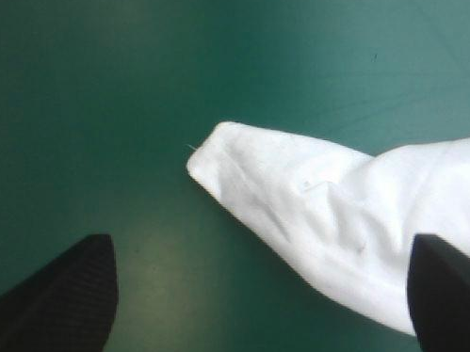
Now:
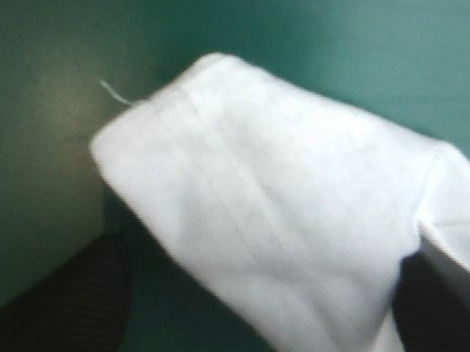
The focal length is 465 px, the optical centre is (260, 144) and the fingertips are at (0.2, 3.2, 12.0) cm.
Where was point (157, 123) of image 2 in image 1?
[204, 153]
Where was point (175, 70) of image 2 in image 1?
[207, 132]
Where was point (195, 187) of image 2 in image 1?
[222, 174]
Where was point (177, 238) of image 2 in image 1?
[219, 195]
